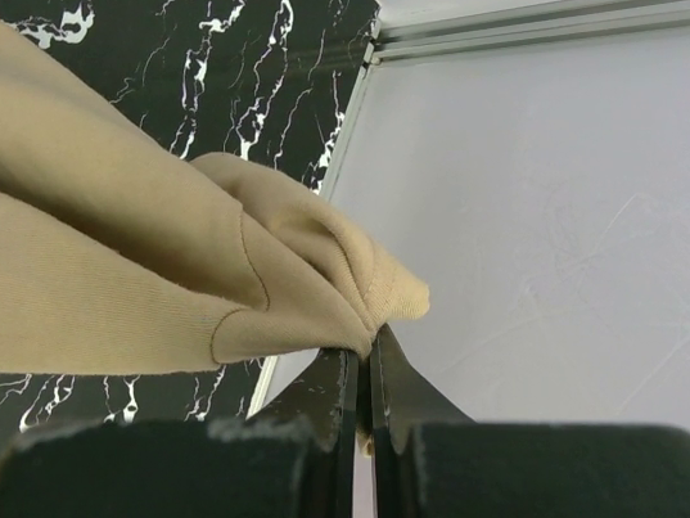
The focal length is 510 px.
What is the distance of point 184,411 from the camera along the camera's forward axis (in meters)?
0.431

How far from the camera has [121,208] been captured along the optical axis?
0.465 feet

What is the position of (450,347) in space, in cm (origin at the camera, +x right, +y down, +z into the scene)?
(9.5, 7.9, 44.7)

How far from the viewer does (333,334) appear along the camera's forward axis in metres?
0.116

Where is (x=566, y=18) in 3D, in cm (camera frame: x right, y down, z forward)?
(19.9, -21.7, 44.1)

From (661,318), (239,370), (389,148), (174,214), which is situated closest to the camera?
(174,214)

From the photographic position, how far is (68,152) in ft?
0.469

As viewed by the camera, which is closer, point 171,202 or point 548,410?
point 171,202

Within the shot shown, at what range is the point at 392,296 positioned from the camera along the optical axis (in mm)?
131

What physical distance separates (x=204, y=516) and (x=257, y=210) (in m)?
0.117

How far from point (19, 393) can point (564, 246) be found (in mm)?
414

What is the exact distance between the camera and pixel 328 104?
0.503 m

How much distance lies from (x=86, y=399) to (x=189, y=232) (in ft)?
0.954

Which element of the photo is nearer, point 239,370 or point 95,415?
point 95,415

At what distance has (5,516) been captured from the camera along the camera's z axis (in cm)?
3.1

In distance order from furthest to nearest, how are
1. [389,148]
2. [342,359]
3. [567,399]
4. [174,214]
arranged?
1. [389,148]
2. [567,399]
3. [174,214]
4. [342,359]

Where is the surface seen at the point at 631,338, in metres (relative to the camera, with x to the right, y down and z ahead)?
(0.211, 0.059, 0.359)

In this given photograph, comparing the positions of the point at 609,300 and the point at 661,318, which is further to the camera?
the point at 609,300

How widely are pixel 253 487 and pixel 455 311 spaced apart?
1.432 ft

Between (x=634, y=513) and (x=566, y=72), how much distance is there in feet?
1.620

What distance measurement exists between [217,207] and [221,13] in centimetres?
32.3

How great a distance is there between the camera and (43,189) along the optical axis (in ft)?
0.467

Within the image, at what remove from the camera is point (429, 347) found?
0.460 meters
